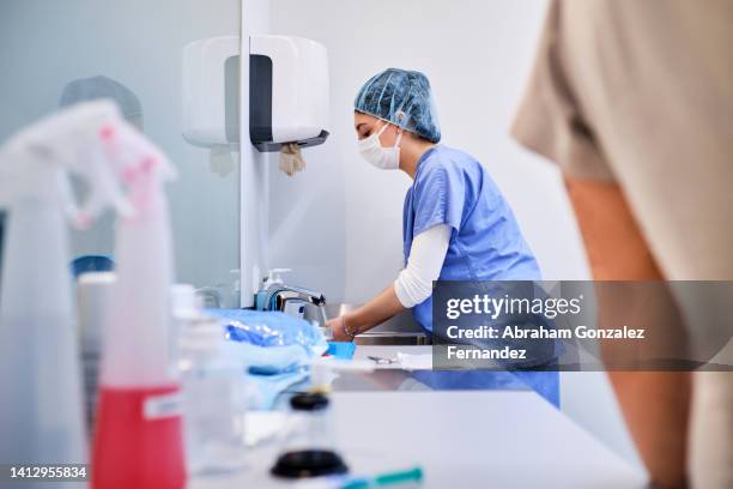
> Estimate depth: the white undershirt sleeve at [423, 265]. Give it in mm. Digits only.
2302
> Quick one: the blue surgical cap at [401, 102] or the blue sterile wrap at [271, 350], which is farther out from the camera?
blue surgical cap
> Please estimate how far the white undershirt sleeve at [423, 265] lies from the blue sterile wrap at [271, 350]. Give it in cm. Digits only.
76.5
